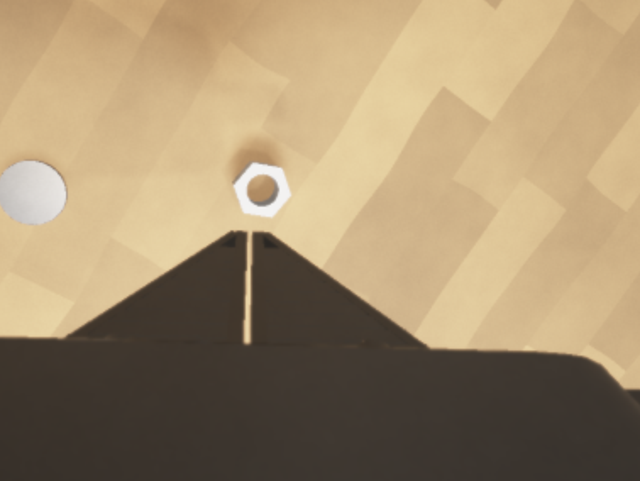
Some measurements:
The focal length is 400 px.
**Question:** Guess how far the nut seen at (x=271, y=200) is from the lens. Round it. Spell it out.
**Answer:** Fifteen centimetres.

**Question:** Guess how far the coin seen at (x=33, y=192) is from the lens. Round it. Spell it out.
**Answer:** Thirteen centimetres.

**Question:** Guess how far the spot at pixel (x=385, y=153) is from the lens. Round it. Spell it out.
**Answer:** Seventeen centimetres.

